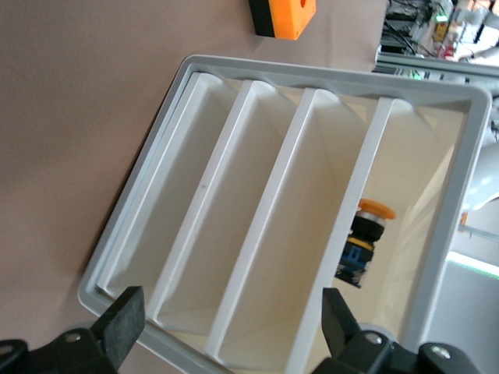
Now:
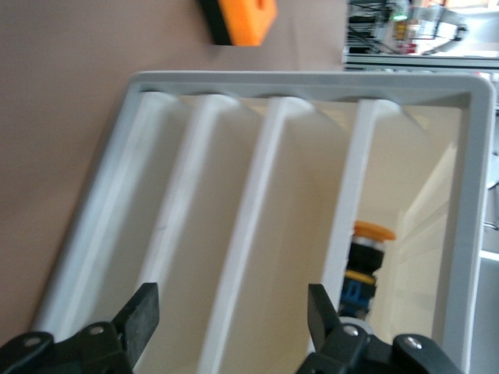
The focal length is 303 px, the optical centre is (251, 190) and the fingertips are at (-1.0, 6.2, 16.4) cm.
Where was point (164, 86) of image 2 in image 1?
[213, 69]
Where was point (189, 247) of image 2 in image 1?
[221, 207]
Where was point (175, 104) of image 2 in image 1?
[219, 85]
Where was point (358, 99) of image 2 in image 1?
[379, 97]
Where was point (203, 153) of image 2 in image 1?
[240, 129]
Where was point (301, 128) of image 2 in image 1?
[327, 117]
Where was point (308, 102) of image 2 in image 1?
[336, 95]
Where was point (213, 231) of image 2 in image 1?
[242, 196]
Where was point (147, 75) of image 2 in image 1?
[200, 58]
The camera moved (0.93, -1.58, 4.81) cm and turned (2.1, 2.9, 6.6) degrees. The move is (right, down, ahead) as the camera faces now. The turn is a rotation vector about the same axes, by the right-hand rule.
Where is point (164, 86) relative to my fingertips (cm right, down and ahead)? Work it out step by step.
In image 1: (213, 69)
Lens distortion: small
With the camera's turn undone = (213, 69) rotated by (-2.1, -2.9, -6.6) degrees = (185, 87)
Parallax in x = 185 - 164 = 21 px
Pixels from centre = 185 - 251 = -66 px
Depth = (focal length * move right - pixels from centre * move ahead) / parallax = (303 * 0.93 - (-66) * 4.81) / 21 = (281.79 - (-317.46)) / 21 = 599.25 / 21 = 28.5 cm
Right of the camera = (x - centre x) * depth / focal length = (164 - 251) * 28.5 / 303 = -8.2 cm
Down from the camera = (y - centre y) * depth / focal length = (86 - 190) * 28.5 / 303 = -9.8 cm
Offset = (right, down, depth) - fingertips = (-8.2, -9.8, 28.5) - (-1.0, 6.2, 16.4) = (-7.2, -16.0, 12.1) cm
Would the fingertips close on that exact spot? no
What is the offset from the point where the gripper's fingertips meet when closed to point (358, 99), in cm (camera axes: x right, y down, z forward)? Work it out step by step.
In image 1: (379, 97)
Lens distortion: small
With the camera's turn undone = (379, 97) rotated by (-2.1, -2.9, -6.6) degrees = (350, 98)
Parallax in x = 350 - 358 = -8 px, too small to triangulate
Depth ~ 21.8 cm
Right of the camera = (x - centre x) * depth / focal length = (358 - 251) * 21.8 / 303 = 7.7 cm
Down from the camera = (y - centre y) * depth / focal length = (99 - 190) * 21.8 / 303 = -6.5 cm
Offset = (right, down, depth) - fingertips = (7.7, -6.5, 21.8) - (-1.0, 6.2, 16.4) = (8.7, -12.7, 5.4) cm
Would the fingertips close on that exact spot? no
